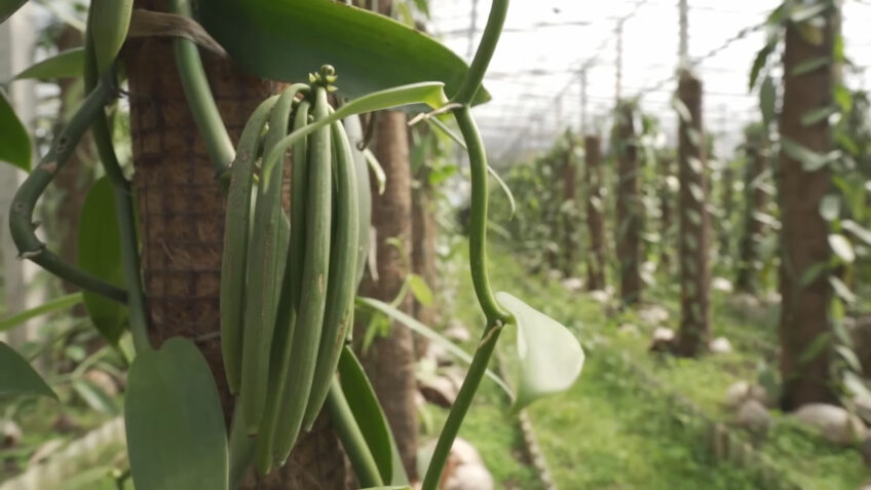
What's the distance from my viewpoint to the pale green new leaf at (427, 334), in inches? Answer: I'd estimate 22.4 in.
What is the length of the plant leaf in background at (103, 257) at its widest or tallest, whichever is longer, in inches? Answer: It comes to about 4.2 in.
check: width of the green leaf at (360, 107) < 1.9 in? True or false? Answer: True
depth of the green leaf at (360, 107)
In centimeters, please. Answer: Depth: 37.5 cm.
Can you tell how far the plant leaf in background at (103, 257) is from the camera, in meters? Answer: 0.575 m from the camera.
